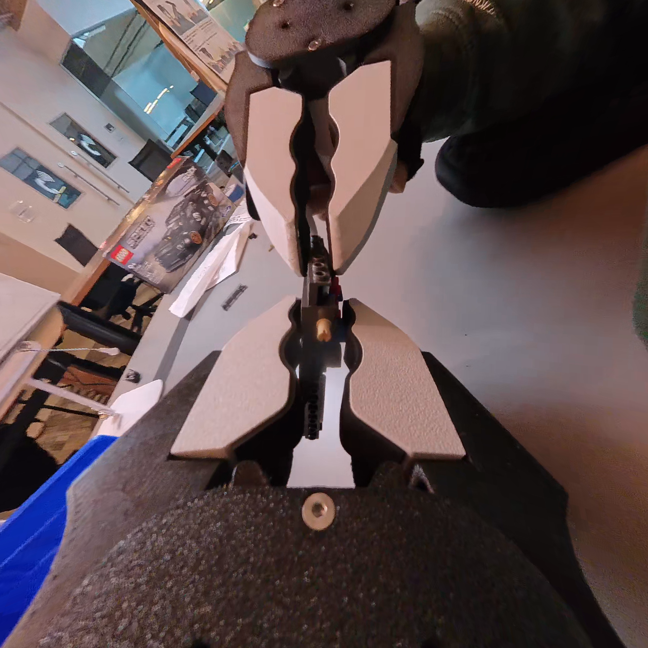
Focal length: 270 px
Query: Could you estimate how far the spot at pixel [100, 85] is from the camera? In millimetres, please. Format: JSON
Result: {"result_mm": 4462}
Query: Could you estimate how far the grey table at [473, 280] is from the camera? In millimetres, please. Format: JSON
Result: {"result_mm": 207}
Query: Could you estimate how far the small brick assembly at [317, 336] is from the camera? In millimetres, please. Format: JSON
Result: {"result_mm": 98}
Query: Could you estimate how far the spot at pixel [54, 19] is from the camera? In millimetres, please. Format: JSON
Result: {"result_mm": 3753}
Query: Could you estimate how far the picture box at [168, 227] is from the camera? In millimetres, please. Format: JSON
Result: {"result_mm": 580}
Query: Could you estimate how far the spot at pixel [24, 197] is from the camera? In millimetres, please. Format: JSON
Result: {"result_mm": 3750}
